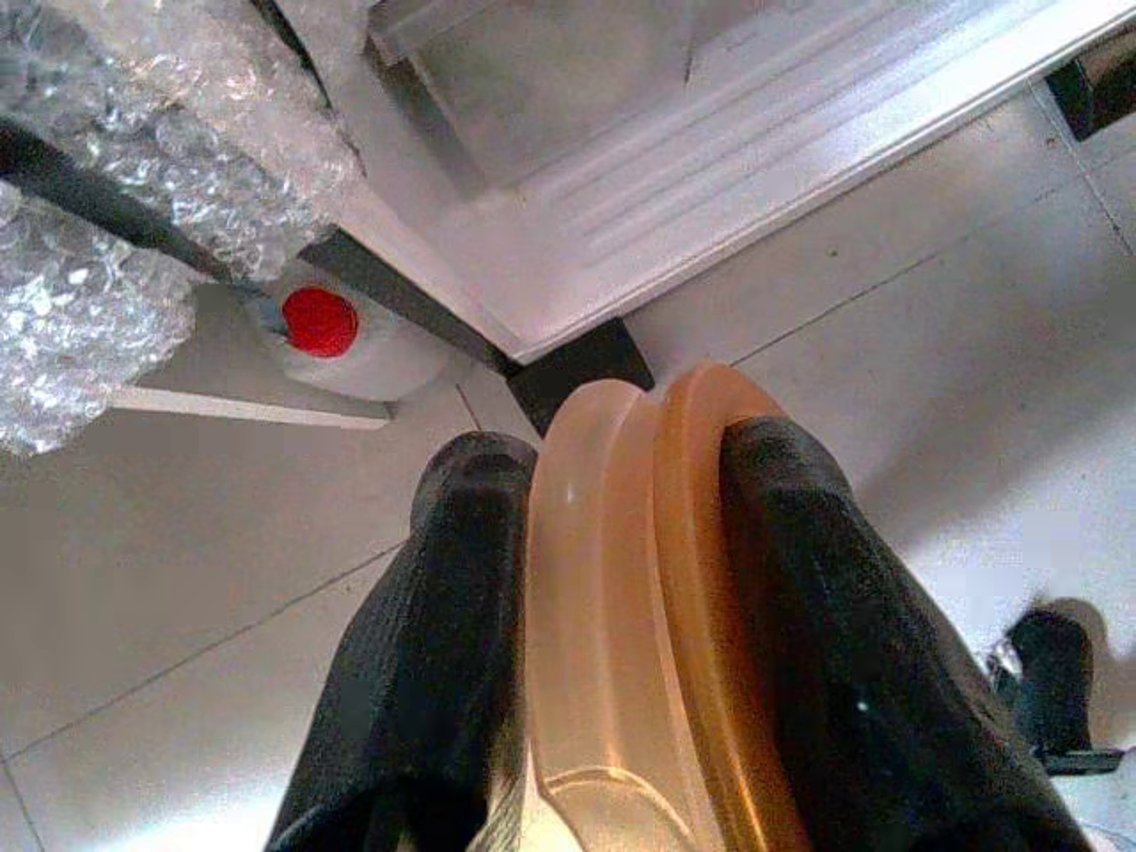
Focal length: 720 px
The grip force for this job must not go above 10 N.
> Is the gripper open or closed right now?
Closed on an object
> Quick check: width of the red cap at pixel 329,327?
Approx. 47 mm.
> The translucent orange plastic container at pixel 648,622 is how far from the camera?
Approx. 71 mm.
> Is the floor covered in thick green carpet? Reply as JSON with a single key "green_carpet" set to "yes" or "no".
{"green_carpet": "no"}
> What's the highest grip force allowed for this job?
10 N
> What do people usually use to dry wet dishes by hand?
A tea towel
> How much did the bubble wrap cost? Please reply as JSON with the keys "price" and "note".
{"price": null, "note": "The photo can't show what it cost."}
